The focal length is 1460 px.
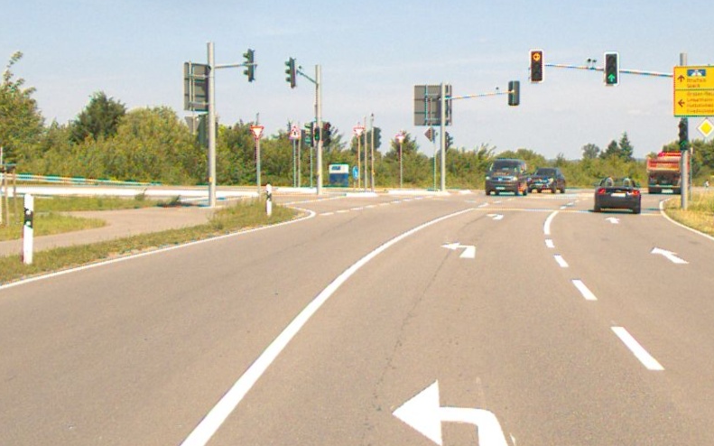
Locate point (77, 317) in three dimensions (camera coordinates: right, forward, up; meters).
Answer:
(-2.79, 14.81, -0.90)

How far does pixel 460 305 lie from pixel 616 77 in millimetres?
44715

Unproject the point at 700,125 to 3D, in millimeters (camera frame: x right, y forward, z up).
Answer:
(14078, 58828, 3801)

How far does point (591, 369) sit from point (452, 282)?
824 centimetres

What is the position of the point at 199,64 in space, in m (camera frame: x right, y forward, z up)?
(-6.11, 57.08, 5.88)

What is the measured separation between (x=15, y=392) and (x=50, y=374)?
933 millimetres

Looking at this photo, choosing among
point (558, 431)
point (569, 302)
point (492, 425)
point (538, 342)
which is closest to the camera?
point (558, 431)

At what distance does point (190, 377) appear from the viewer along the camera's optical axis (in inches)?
427

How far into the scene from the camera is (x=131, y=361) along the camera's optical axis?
462 inches

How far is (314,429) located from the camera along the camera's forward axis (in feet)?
28.4

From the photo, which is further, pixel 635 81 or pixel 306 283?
pixel 635 81

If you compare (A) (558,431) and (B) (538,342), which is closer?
(A) (558,431)

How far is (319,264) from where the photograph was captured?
22868mm

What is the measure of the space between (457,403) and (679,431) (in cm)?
157

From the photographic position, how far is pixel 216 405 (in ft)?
31.3

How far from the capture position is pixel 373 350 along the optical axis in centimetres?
1223

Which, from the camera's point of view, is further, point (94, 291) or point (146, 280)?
point (146, 280)

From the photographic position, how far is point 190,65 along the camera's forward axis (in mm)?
56428

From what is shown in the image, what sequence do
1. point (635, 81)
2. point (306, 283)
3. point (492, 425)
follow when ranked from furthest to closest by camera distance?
point (635, 81)
point (306, 283)
point (492, 425)

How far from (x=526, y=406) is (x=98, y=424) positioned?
2765 mm

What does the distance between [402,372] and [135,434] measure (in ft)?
10.0

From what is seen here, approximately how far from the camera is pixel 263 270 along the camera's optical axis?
21.7 meters

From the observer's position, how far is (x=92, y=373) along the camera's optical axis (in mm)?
10727
